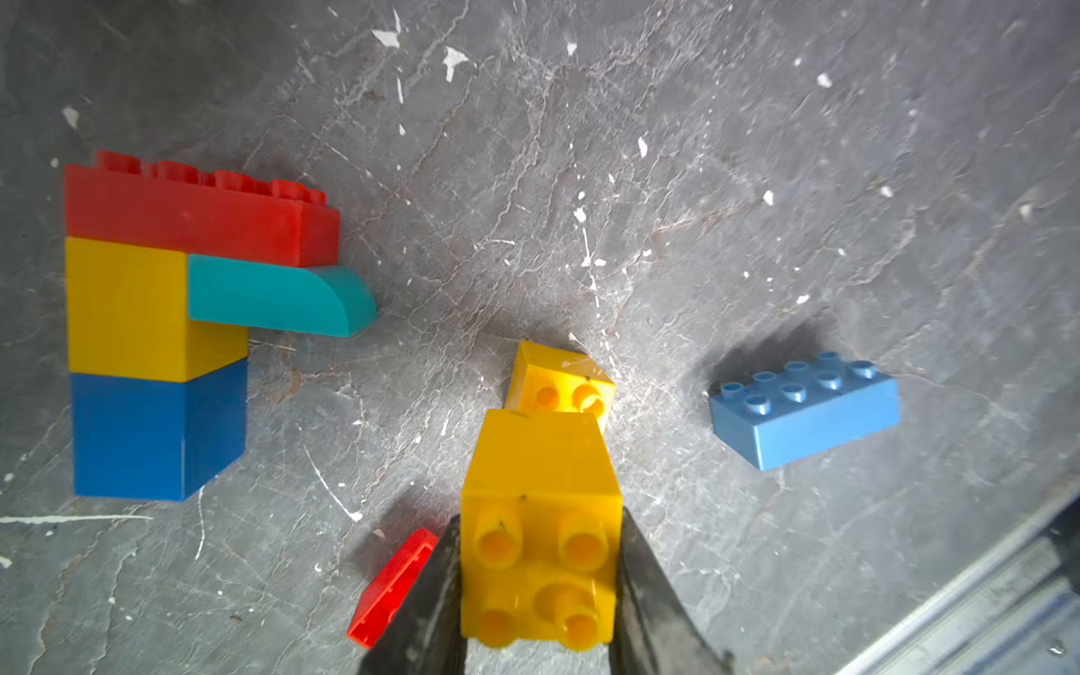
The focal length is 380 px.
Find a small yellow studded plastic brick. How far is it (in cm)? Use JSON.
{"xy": [541, 560], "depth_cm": 7.1}
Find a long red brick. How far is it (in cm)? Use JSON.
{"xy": [198, 216], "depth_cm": 11.3}
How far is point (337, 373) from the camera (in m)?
0.156
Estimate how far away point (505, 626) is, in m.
0.071
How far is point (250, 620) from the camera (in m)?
0.168
